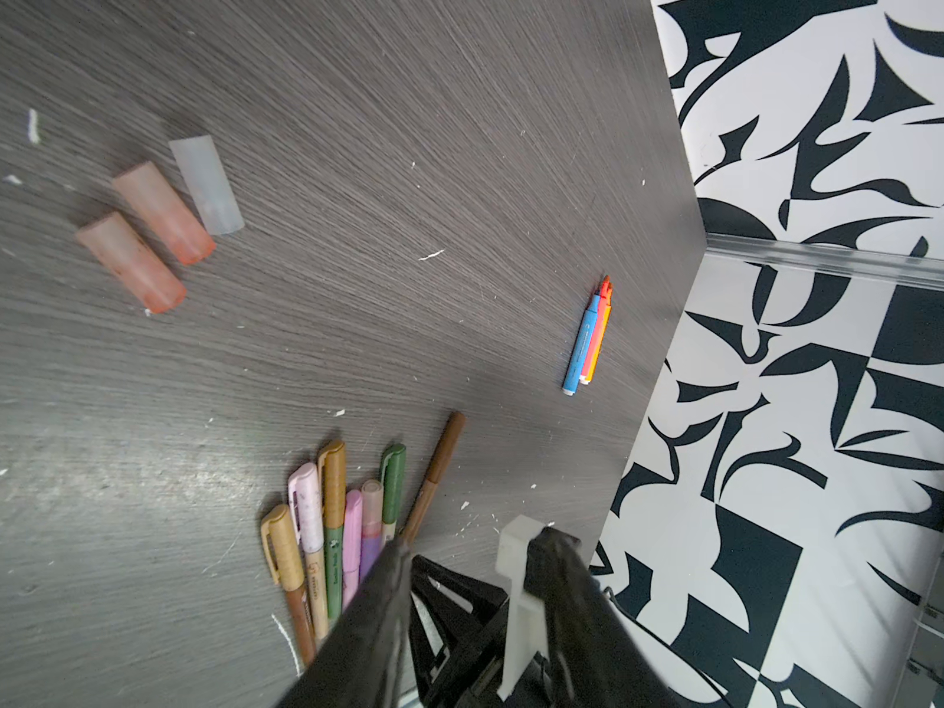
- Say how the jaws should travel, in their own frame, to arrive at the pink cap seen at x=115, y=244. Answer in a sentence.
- Shift 133 mm to the left, 51 mm up and 84 mm forward.
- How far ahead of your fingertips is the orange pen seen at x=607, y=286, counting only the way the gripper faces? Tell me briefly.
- Close to 405 mm.
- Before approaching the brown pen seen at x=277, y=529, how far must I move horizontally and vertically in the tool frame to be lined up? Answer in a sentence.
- In the gripper's frame, pointing the fingers straight at the brown pen seen at x=277, y=529 calls for a shift of 114 mm to the left and 110 mm down.
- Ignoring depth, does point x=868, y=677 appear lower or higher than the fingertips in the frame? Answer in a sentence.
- In the frame, point x=868, y=677 appears lower than the fingertips.
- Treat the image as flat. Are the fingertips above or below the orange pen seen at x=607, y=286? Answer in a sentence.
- In the image, the fingertips are below the orange pen seen at x=607, y=286.
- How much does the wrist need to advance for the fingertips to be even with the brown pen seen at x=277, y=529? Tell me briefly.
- About 98 mm along the axis.
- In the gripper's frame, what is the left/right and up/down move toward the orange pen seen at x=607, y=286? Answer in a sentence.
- Aligning the claw with the orange pen seen at x=607, y=286 in the gripper's frame takes 171 mm to the right and 78 mm down.
